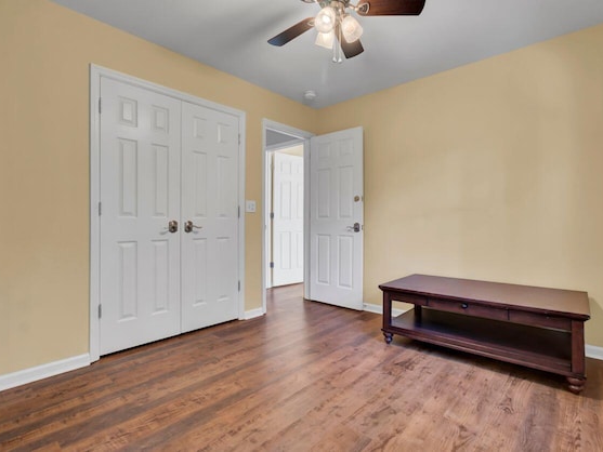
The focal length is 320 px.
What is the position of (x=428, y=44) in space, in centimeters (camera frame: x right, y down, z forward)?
(100, -143, 247)

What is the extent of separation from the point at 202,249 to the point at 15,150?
140 cm

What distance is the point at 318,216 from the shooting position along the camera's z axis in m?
3.83

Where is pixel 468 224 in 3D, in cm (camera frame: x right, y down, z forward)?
(148, -1, 276)

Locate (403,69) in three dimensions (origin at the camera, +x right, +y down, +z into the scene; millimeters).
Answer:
(939, -1435, 2886)

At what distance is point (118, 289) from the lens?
245 centimetres

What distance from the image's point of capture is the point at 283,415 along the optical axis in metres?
1.62

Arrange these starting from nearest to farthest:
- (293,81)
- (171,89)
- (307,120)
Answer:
1. (171,89)
2. (293,81)
3. (307,120)

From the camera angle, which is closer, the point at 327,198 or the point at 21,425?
the point at 21,425

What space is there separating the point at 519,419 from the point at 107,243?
9.01 ft

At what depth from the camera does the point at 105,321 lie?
2380mm

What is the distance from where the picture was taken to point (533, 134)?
2.42 meters

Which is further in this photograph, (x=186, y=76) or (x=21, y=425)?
(x=186, y=76)

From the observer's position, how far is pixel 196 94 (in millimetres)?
2877

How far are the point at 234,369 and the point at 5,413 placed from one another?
1144 millimetres

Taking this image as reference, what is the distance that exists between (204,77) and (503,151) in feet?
8.76

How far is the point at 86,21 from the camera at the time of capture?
228 cm

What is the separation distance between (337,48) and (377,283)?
228 cm

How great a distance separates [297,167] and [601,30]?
3.73 m

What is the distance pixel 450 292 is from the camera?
229 cm

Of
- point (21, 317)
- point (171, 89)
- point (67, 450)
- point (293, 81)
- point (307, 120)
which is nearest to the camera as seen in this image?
point (67, 450)

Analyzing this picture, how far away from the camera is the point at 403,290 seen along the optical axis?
95.5 inches

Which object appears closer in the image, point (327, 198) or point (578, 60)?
point (578, 60)
